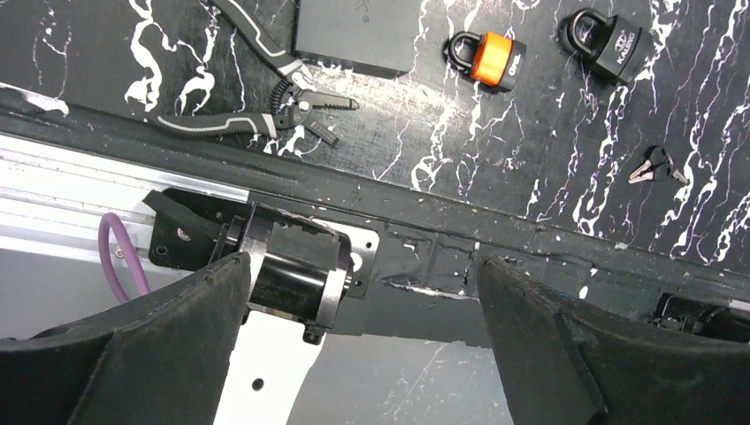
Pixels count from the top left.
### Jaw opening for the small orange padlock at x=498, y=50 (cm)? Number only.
4.4

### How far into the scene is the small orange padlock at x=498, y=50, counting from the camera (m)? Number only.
0.353

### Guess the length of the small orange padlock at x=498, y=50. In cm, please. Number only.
7.1

